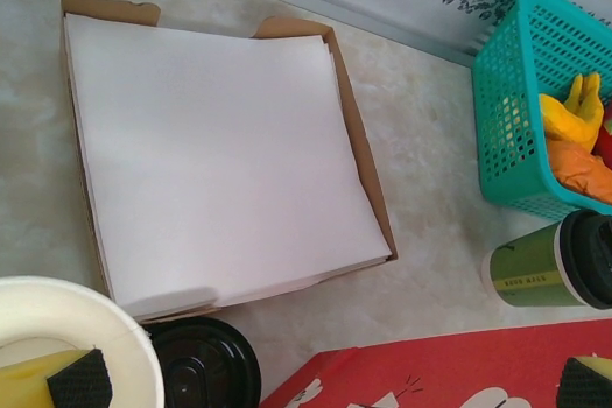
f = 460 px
<question>How far left or right of the fingertips is the teal basket seen at x=513, y=124 in millimeters? Number only. Count left as positive.</question>
<answer>-184</answer>
<question>How far left or right of the fingertips is the takeout coffee seen at x=562, y=265 in millimeters? Number only. Use signs: + is left.</question>
<answer>-194</answer>
<question>The teal basket seen at x=513, y=124 — how far ahead of the fingertips along the approach axis in millimeters? Number only.</question>
<answer>392</answer>
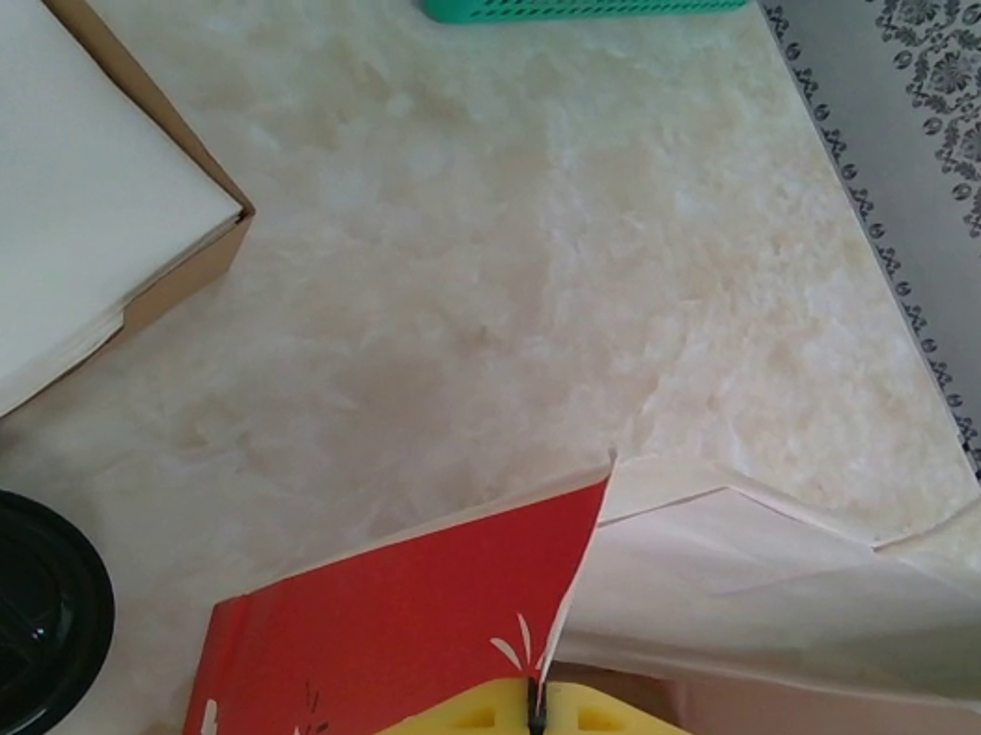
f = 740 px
<question>How far left or right of the fingertips is the black lid in millimeters? Number only. Positive means left.</question>
<answer>179</answer>
<question>How far left or right of the fingertips is the flat box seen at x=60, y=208 in millimeters? Number only. Use signs: + is left.</question>
<answer>170</answer>
<question>The black lid — how far ahead of the fingertips along the approach axis in millimeters? Number only.</question>
<answer>126</answer>
